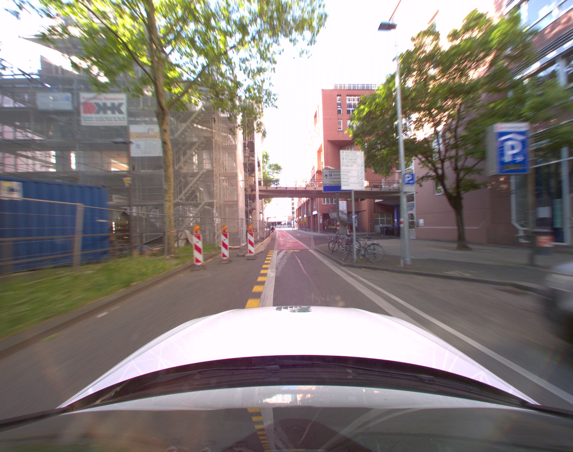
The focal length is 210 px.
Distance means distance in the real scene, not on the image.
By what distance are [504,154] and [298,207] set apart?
66.4 meters

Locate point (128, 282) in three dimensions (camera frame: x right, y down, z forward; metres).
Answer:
(-3.98, 1.39, 5.26)

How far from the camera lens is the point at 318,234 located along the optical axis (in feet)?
120

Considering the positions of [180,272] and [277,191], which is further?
[277,191]

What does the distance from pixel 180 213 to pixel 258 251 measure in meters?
5.50

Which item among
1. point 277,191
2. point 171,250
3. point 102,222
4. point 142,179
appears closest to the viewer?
point 102,222

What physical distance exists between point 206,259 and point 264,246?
4.56 m

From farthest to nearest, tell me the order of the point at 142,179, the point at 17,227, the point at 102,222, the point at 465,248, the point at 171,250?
the point at 142,179, the point at 465,248, the point at 171,250, the point at 102,222, the point at 17,227

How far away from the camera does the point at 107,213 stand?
7419 millimetres

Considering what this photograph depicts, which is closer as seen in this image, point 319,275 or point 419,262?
point 319,275

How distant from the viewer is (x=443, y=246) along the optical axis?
41.3 ft

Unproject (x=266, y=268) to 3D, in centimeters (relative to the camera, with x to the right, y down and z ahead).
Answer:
(-91, 161, 799)

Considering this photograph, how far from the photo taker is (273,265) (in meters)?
8.57

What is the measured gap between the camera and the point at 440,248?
38.4 ft

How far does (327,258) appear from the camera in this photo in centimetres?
1022

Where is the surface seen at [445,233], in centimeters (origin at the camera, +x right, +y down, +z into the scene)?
(1097, 61, 1518)

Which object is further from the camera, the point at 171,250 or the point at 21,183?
the point at 171,250

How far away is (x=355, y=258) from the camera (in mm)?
8410

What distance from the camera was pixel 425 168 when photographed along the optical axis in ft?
38.8

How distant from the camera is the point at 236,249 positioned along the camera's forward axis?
1507cm

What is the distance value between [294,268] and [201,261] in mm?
3437

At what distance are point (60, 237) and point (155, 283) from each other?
2.59 meters

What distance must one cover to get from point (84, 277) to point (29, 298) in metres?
1.21
